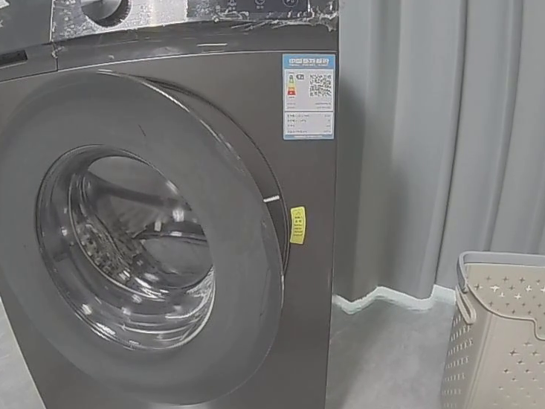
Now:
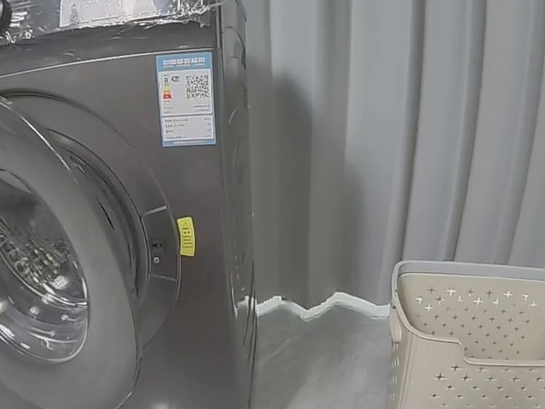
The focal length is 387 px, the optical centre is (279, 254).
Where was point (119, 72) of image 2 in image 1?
[242, 67]
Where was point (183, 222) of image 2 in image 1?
[295, 212]
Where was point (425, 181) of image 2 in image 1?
[466, 179]
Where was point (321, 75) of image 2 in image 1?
[374, 77]
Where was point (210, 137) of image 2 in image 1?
[328, 133]
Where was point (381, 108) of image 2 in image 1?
[428, 110]
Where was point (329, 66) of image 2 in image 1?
[382, 69]
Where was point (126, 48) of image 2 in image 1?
[250, 45]
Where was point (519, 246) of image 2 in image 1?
out of view
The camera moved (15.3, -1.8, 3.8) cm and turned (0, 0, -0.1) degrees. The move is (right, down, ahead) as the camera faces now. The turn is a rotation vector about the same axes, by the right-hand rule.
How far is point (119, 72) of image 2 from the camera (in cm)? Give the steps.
Match in image 1: (242, 67)
Lens distortion: too large to triangulate
Estimated depth ~ 42.8 cm
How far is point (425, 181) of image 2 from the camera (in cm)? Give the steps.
Match in image 1: (466, 179)
Lens distortion: too large to triangulate
Estimated depth ~ 108.3 cm
